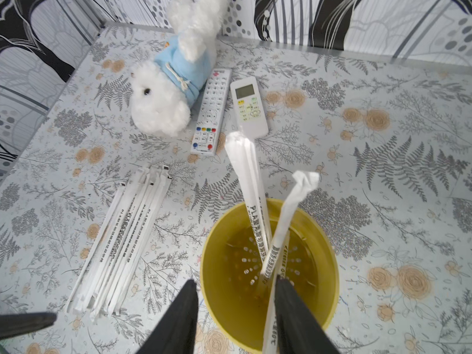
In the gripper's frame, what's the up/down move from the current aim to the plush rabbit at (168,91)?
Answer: Up by 5.8 cm.
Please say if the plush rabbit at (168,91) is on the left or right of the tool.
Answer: Left.
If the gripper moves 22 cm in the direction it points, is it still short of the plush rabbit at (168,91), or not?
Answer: Yes.
